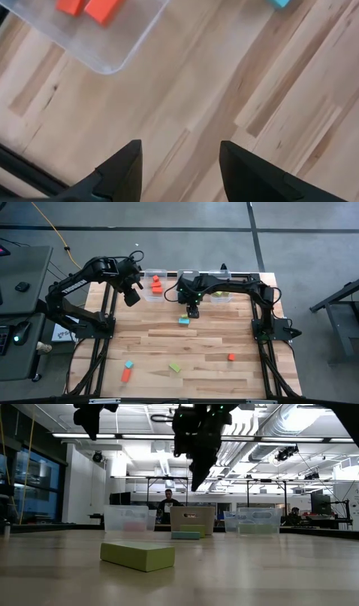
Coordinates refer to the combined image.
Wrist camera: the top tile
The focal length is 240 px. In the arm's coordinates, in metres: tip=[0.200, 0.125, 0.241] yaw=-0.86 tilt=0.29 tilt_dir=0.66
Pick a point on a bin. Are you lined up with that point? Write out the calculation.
Bin: at (141, 29)
Where the gripper would land: (169, 113)
Gap right in the picture ≈ -0.042 m
Gap up in the picture ≈ 0.122 m
Picture right, in the arm's axes = (cos(yaw), sin(yaw)) = (cos(-0.86), sin(-0.86)) = (0.652, -0.758)
Picture up, in the arm's axes = (-sin(yaw), cos(yaw)) = (0.758, 0.652)
Move = gap right × picture right + gap up × picture up = -0.042 × (0.652, -0.758) + 0.122 × (0.758, 0.652) = (0.065, 0.111) m
Target = tip + move = (0.200, 0.125) + (0.065, 0.111) = (0.265, 0.236) m
Distance to move = √(0.065² + 0.111²) = 0.129 m
Lined up (within 0.02 m)? 0.129 ≥ 0.02, so no
